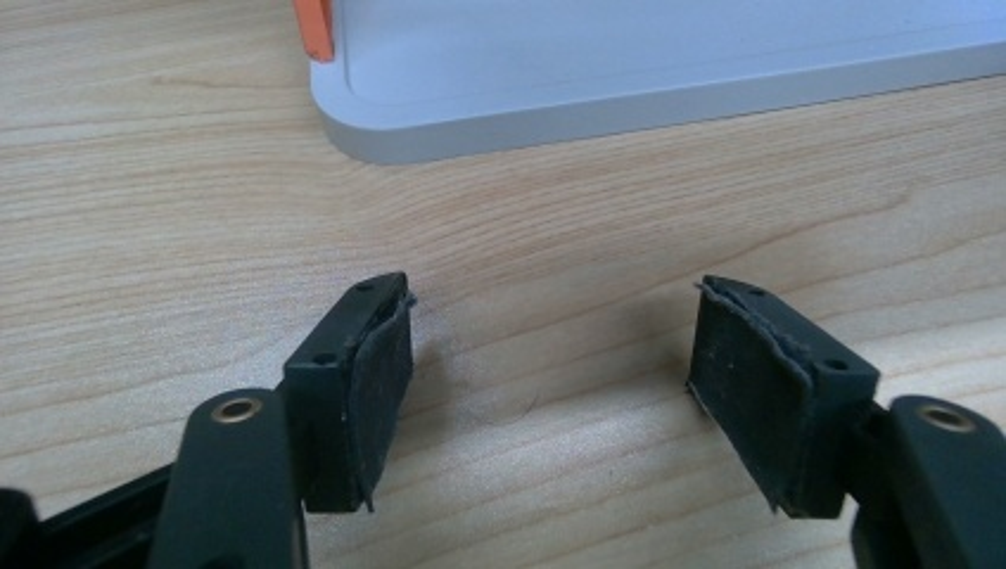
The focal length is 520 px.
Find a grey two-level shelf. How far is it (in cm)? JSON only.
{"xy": [651, 58], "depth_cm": 14.7}
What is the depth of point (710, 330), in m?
0.086
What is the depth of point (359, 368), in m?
0.070
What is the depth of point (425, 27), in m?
0.153
